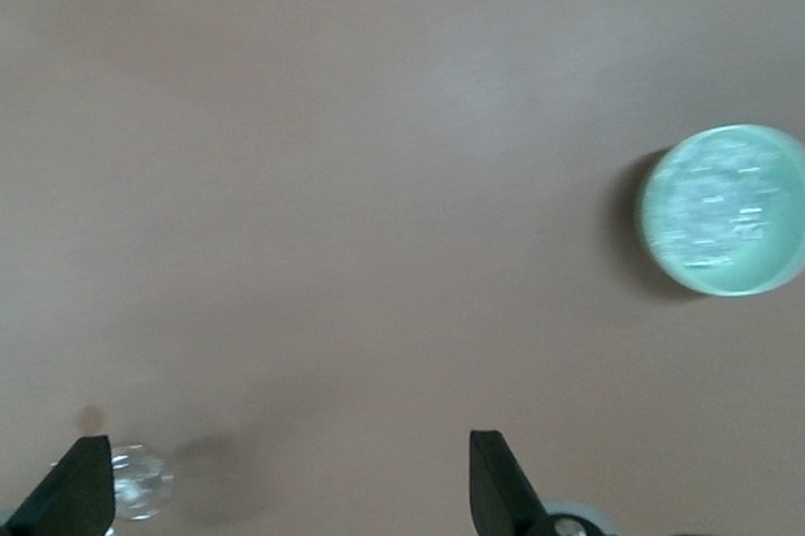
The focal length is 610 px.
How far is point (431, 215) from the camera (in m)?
0.530
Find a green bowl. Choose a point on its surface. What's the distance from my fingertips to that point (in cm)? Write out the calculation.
Where the fingertips would meet: at (292, 444), depth ≈ 16.4 cm
Green bowl: at (786, 229), depth ≈ 48.7 cm
Ahead = object depth - fingertip depth = 48.7 - 16.4 = 32.3 cm
Right of the fingertips ≈ 37.9 cm
Down from the fingertips ≈ -5.5 cm
Straight-line distance = √(ahead² + right² + down²) = √(32.3² + 37.9² + (-5.5)²) = 50.1 cm
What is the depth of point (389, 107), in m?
0.526
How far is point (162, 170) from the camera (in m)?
0.532
